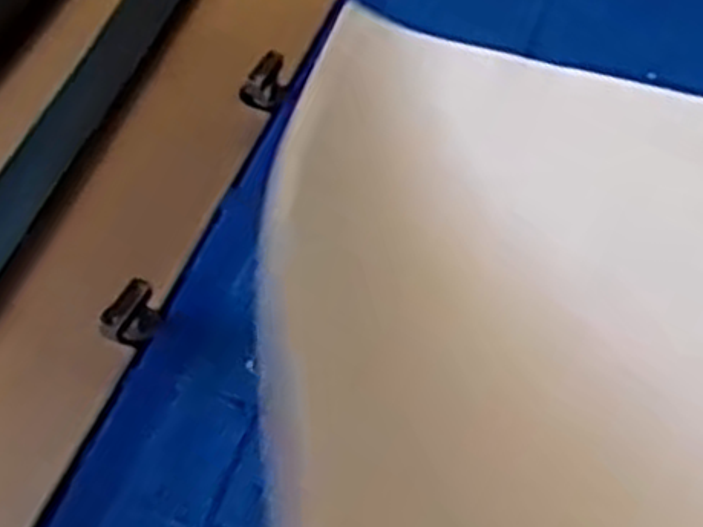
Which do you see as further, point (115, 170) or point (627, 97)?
point (627, 97)

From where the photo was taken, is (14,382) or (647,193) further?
(647,193)

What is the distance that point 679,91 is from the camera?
3.600 feet

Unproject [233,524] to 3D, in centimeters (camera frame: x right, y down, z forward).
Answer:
(-8.1, 17.9, 75.8)

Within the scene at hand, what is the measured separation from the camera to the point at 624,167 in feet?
3.24

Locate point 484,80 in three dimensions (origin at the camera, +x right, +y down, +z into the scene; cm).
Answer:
(12.6, -17.3, 104.5)

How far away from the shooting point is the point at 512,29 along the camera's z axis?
1134 millimetres

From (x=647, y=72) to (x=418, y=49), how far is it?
23.4cm

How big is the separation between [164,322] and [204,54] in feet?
1.10

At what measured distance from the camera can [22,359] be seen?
82.3 cm

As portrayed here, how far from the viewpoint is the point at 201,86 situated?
1.04 m

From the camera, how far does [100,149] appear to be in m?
0.96

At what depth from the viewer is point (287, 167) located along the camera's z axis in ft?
2.83

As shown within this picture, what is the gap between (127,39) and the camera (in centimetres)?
104.5

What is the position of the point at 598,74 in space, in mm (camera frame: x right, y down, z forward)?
(242, -186, 1095)

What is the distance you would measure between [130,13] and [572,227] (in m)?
0.48

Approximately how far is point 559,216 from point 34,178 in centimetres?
43.8

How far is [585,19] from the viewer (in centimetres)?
114.9

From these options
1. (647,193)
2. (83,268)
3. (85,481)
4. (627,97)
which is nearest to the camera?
(85,481)

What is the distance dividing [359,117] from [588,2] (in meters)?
0.35

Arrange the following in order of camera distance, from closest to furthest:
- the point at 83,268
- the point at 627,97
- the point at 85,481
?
the point at 85,481
the point at 83,268
the point at 627,97

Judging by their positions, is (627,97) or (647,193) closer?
(647,193)

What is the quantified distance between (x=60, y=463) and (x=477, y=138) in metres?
0.45
